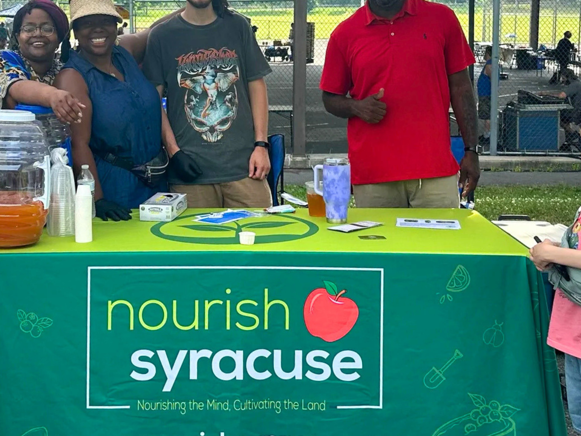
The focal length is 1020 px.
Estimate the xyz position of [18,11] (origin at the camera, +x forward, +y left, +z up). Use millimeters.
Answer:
(4225, 1131, 858)

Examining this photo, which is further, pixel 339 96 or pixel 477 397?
pixel 339 96

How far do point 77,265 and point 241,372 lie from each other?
673mm

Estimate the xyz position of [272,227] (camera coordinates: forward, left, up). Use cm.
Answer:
(389, 7, -4)

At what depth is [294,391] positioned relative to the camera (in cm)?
358

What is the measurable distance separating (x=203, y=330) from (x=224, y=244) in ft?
1.01

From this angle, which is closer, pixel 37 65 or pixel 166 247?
pixel 166 247

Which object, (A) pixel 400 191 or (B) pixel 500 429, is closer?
(B) pixel 500 429

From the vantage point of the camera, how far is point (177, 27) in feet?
15.0

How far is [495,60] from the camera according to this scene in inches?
408

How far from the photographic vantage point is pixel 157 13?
54.0 feet

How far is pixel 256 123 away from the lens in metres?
4.64

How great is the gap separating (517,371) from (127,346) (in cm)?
134

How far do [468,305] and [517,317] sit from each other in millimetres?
169

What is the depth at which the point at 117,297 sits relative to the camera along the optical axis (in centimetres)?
350

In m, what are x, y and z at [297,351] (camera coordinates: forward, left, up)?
(3.56, -0.02, -0.46)

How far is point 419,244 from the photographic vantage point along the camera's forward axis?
3.67m

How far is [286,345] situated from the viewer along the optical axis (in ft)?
11.7

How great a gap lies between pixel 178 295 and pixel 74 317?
14.4 inches

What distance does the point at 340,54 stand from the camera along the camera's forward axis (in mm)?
4753

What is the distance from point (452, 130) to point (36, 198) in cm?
916
